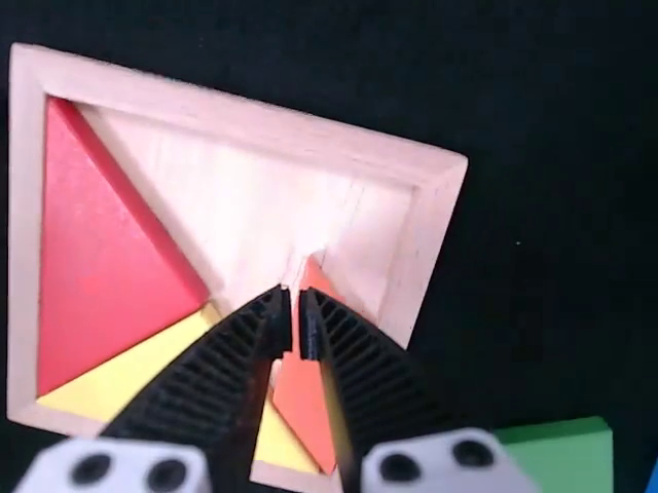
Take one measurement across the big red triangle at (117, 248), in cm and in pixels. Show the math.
Real span ≈ 3.9 cm
Endpoints: (41, 246), (179, 250)
Span in pixels = sqrt((179 - 41)^2 + (250 - 246)^2) = 138 px
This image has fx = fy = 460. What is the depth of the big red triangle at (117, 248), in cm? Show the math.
Distance = focal length * real span / span in pixels = 460 * 3.9 / 138 = 13.0 cm
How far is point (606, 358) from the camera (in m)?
0.15
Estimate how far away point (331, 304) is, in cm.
12.3
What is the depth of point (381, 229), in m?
0.14
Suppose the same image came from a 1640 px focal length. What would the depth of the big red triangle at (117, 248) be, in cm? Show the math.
Distance = focal length * real span / span in pixels = 1640 * 3.9 / 138 = 46.3 cm
